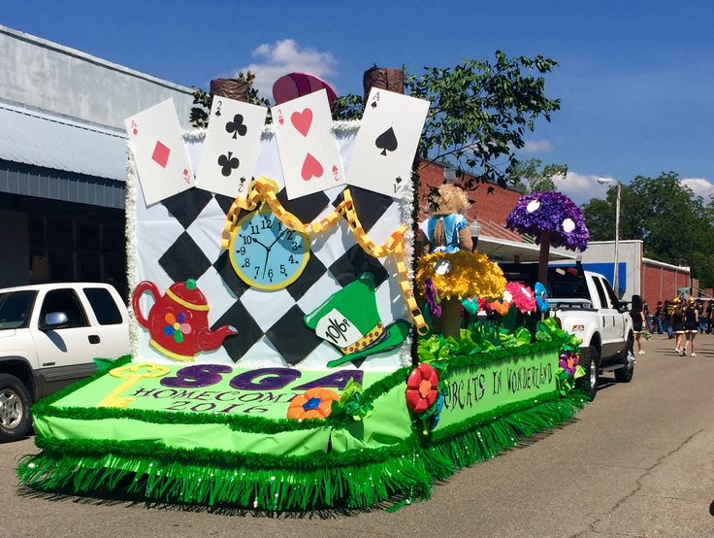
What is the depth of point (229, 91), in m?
7.031
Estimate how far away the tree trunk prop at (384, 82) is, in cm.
645.7
